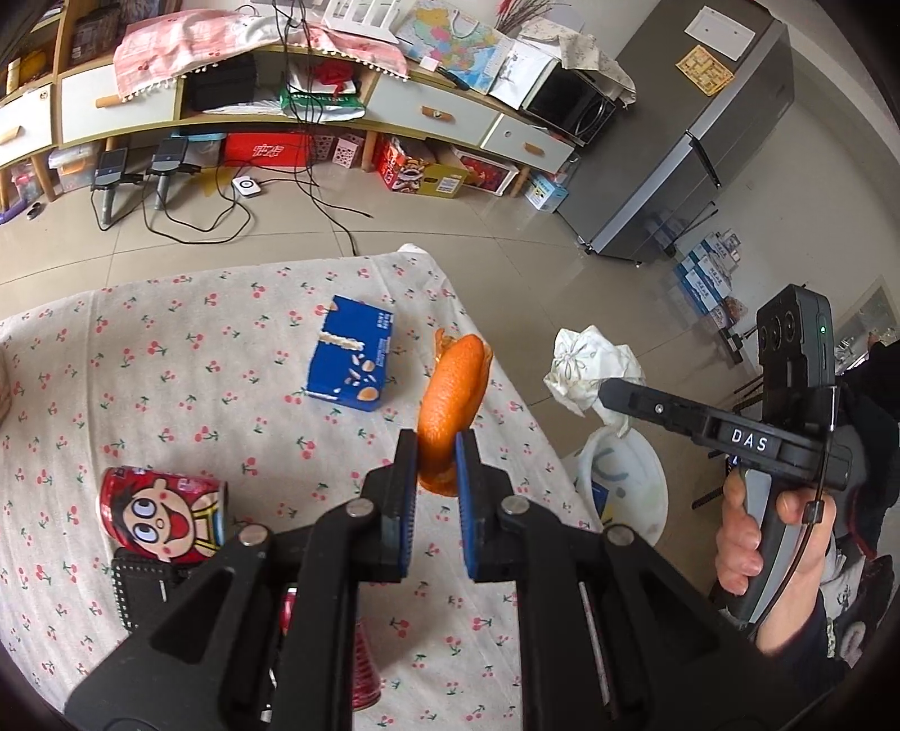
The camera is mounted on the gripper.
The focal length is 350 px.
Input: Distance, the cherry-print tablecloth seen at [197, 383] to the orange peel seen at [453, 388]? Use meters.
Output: That's roughly 0.212 m.
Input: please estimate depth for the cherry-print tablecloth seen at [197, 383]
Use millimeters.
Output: Around 220 mm.
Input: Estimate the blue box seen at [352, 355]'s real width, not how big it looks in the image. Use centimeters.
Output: Looks like 5.9 cm.
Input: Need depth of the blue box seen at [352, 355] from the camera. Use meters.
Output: 0.270 m or so.
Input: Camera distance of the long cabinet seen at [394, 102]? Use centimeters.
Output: That's 83.8 cm.
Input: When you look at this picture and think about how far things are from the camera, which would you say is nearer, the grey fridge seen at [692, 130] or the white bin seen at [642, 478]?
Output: The white bin is in front.
